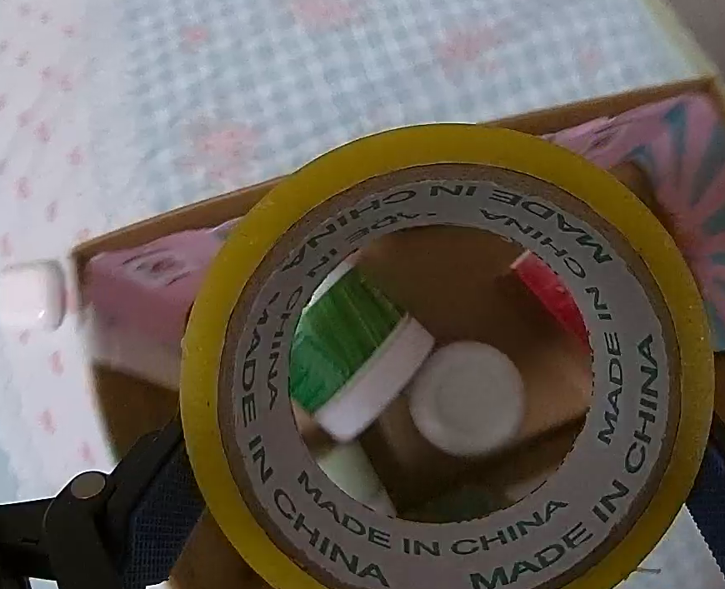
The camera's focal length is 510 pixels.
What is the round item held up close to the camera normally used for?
Sticking or sealing things
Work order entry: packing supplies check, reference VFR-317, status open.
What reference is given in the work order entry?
The reference is VFR-317.
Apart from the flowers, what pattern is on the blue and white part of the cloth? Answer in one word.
Checkered
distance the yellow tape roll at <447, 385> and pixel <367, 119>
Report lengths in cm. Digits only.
16
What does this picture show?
A gripper holds a roll of tape above an open cardboard box with a few items inside, resting on a patterned cloth.
